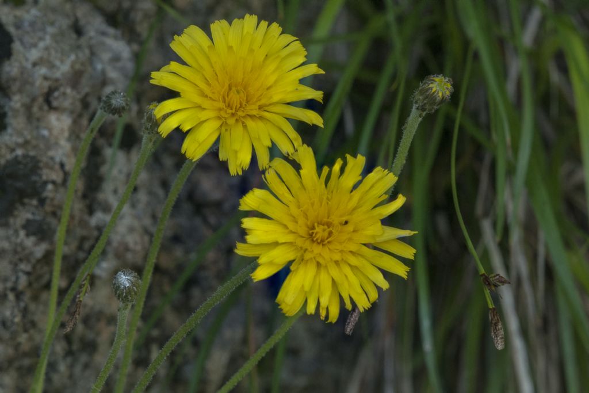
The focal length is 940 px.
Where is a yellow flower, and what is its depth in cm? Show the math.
Location: (324, 233)
Edges: (255, 189), (405, 277)
Apparent size = sqrt((405 - 255)**2 + (277 - 189)**2) = 174 px
Real size ~ 3.6 cm
Distance from the camera = focal length * real size / apparent size = 940 * 3.6 / 174 = 19.4 cm
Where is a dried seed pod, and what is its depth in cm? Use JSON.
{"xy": [496, 328], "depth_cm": 19.2}
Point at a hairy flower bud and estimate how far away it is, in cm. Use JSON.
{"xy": [433, 93], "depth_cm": 19.3}
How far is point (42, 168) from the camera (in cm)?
22.4
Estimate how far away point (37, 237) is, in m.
0.224
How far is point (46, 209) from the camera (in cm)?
22.6
